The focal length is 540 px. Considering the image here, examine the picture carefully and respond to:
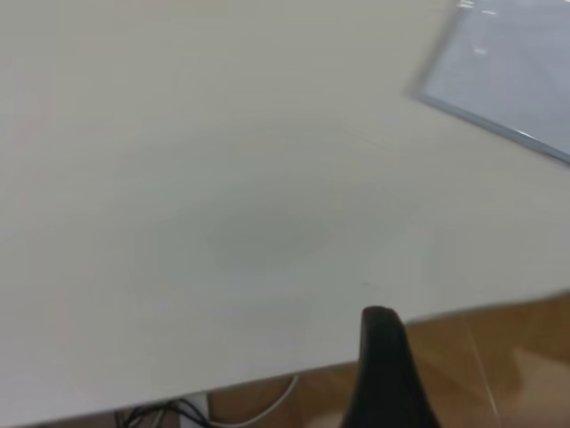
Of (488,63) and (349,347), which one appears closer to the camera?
(349,347)

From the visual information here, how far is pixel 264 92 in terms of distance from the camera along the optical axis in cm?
55.5

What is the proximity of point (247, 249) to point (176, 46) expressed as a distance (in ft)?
0.790

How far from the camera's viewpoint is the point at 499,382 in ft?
4.219

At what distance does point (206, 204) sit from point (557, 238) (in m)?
0.318

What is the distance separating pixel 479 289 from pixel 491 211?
0.076m

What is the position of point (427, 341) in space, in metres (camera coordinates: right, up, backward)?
(0.329, -0.292, -1.327)

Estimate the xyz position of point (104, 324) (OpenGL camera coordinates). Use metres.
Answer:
(-0.159, -0.088, -0.467)

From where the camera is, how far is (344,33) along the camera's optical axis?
0.582m

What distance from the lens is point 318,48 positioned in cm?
57.4

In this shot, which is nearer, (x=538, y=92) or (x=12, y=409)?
(x=12, y=409)

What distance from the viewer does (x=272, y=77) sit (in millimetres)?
562

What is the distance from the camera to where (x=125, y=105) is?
0.552 metres

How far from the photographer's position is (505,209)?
502 millimetres

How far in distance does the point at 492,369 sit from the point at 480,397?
0.073 meters

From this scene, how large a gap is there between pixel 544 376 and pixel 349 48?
1.044m

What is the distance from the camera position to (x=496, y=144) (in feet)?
1.732

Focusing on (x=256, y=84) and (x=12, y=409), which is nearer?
(x=12, y=409)

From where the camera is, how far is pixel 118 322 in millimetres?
468

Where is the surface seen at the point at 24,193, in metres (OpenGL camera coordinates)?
(-0.250, 0.026, -0.516)

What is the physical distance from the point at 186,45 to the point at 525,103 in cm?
35.0
